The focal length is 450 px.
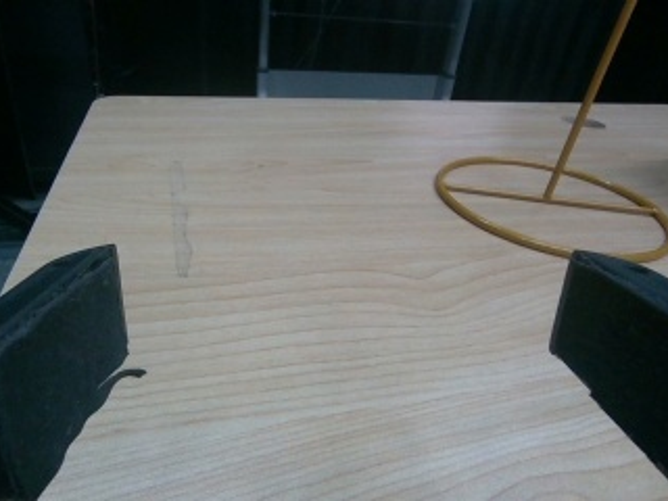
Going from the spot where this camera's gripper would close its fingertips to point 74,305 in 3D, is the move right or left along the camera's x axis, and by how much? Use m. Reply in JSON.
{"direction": "left", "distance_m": 0.043}

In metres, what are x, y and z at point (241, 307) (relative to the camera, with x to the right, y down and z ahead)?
(-0.042, 0.026, 0.200)

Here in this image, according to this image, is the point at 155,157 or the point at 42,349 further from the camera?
the point at 155,157

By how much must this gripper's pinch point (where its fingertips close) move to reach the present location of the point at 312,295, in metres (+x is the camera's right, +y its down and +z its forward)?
(-0.011, 0.015, 0.102)

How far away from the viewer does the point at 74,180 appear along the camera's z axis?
28.6 centimetres

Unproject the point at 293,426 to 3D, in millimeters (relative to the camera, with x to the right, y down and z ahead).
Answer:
(-14, 60, 152)

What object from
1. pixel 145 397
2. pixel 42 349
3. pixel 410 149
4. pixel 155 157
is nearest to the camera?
pixel 42 349

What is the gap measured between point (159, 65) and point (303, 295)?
5.390 ft

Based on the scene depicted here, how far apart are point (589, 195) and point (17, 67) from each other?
1.446 meters

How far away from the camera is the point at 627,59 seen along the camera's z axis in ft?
4.602

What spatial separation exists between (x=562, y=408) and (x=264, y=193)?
0.682 ft

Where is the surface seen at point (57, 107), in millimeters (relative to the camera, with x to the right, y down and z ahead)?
(-825, -427, 1274)

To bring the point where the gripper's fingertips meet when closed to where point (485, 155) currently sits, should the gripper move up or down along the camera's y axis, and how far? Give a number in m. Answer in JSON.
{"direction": "up", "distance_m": 0.093}

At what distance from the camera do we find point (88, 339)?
7.4 cm

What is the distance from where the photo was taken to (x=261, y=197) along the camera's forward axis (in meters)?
0.296

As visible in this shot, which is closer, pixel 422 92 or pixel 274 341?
pixel 274 341

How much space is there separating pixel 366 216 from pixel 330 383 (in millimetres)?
143

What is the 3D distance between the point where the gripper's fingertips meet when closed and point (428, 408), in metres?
0.082

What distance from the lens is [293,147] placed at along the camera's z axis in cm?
38.7

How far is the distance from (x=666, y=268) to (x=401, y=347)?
19.0 centimetres

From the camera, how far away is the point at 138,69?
1.630 metres

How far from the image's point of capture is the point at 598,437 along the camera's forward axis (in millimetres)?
168

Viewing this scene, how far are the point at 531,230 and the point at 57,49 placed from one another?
139.9 cm

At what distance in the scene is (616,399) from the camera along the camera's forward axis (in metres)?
0.082

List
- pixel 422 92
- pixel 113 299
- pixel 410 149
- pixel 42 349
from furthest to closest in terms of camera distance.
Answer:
pixel 422 92 > pixel 410 149 > pixel 113 299 > pixel 42 349

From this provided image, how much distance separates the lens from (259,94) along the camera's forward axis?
1.635m

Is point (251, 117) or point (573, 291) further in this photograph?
point (251, 117)
